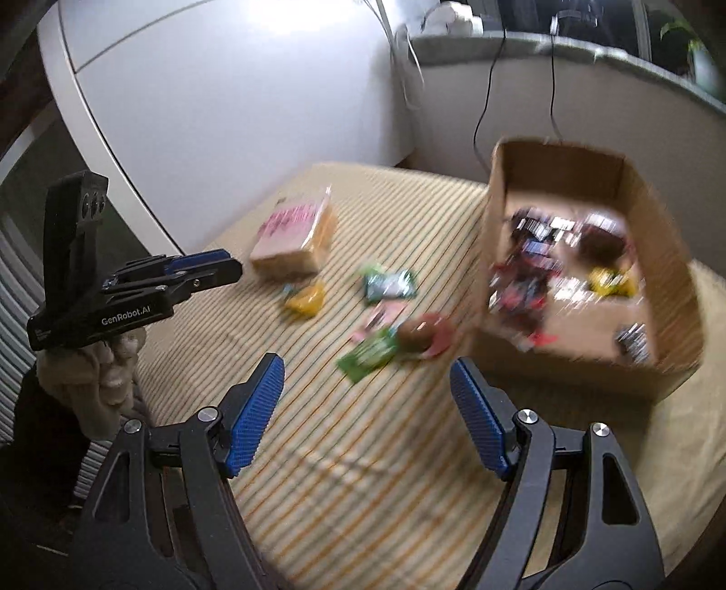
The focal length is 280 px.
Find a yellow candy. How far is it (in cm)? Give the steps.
Position in the image: (306, 302)
Opposite edges: (301, 290), (317, 313)
Apparent span = √((317 − 301)² + (313 − 290)²) = 28 px
Physical span ≈ 2.6 cm
Depth = focal length × physical span ÷ apparent span = 280 × 2.6 ÷ 28 = 26.0 cm
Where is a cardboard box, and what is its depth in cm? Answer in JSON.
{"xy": [535, 173], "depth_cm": 26.7}
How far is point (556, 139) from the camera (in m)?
0.402
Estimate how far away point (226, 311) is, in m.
0.279
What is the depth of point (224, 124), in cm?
35.1
